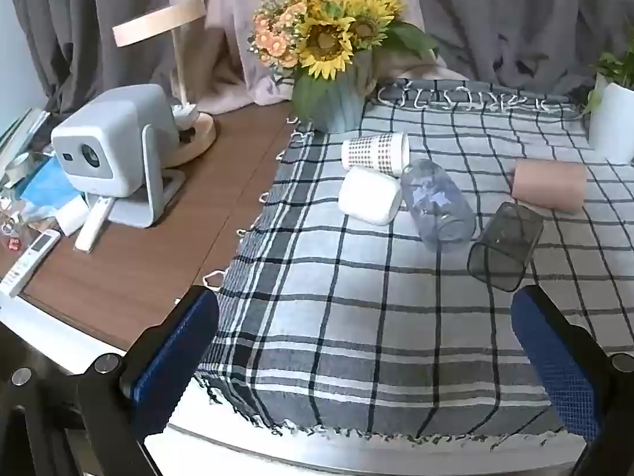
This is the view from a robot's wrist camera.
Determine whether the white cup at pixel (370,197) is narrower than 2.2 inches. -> no
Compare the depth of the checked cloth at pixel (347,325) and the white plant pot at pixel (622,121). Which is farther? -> white plant pot
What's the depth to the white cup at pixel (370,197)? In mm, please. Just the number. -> 443
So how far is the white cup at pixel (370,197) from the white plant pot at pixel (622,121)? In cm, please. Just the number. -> 48.7
